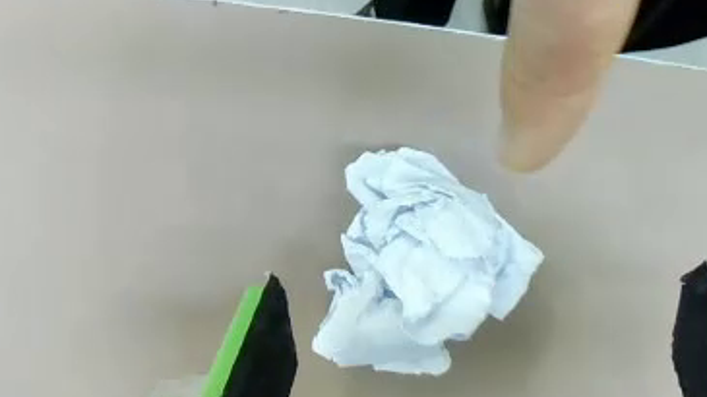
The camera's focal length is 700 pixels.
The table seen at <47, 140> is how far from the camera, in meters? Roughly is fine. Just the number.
0.18

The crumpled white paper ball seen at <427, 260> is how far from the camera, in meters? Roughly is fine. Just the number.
0.16

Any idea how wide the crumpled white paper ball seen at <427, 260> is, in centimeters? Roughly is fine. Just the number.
5

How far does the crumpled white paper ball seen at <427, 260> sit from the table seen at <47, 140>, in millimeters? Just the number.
112

